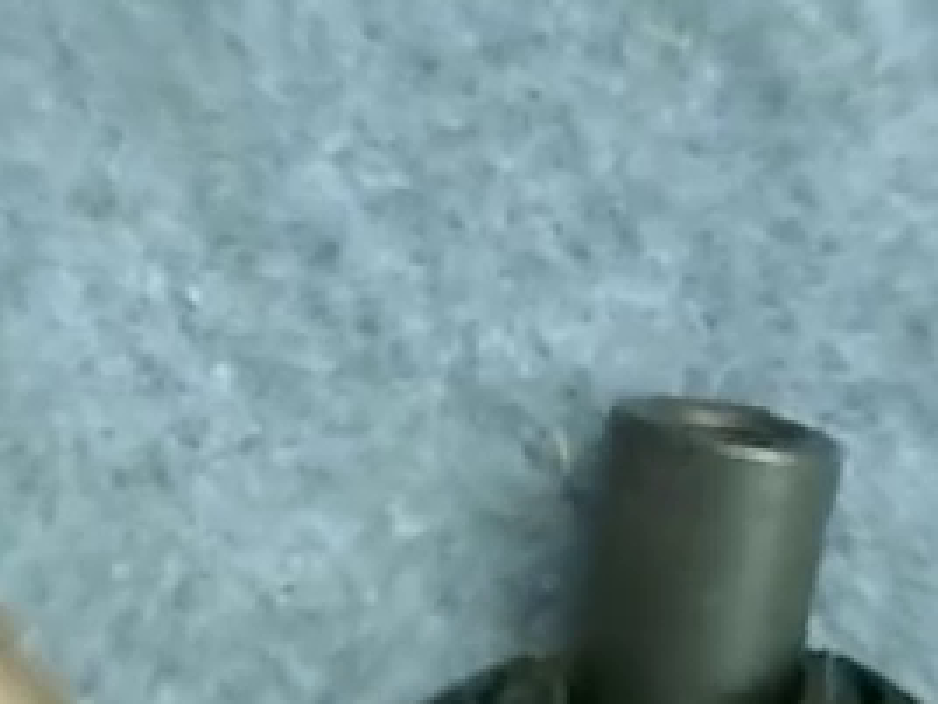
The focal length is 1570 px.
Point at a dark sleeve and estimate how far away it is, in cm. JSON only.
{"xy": [698, 597], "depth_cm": 11.2}
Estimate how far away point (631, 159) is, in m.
0.13
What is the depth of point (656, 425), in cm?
11.2
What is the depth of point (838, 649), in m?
0.13
